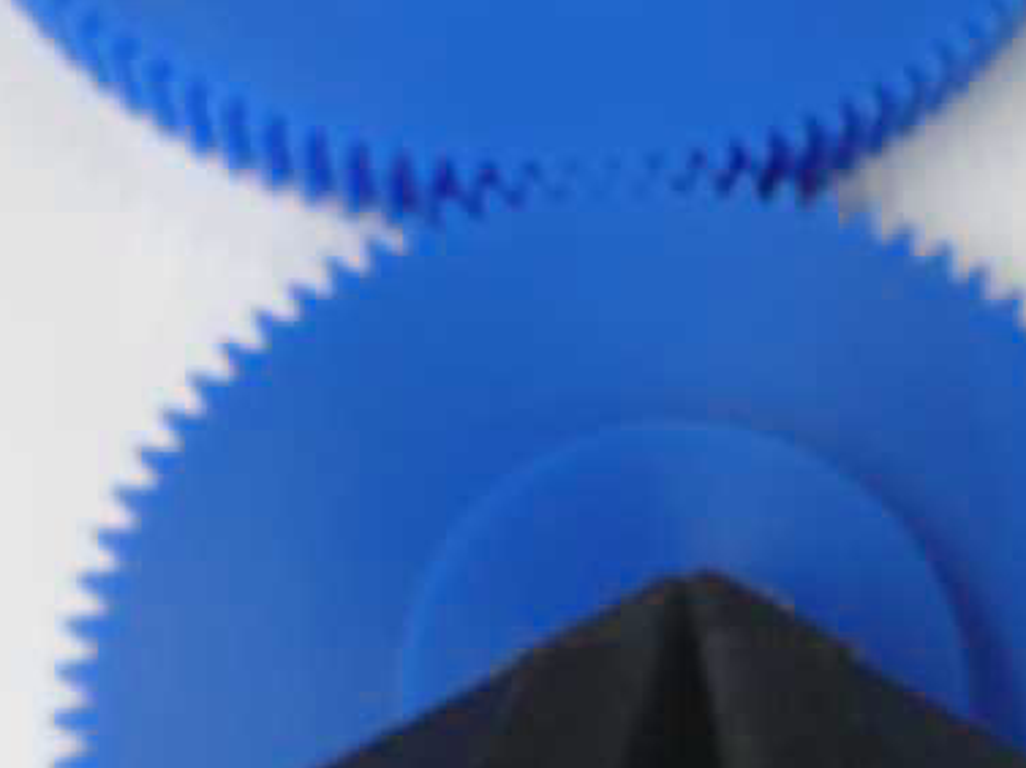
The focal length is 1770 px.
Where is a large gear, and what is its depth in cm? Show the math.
Pixel: (395, 58)
Edges: (80, 61), (981, 61)
Size in the image = 981 - 80 = 901 px
True size ≈ 10.6 cm
Distance = focal length * true size / size in the image = 1770 * 10.6 / 901 = 20.8 cm
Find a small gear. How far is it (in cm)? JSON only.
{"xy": [572, 404], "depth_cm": 18.2}
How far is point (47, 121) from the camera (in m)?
0.220
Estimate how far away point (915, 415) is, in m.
0.184
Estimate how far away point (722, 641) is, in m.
0.119
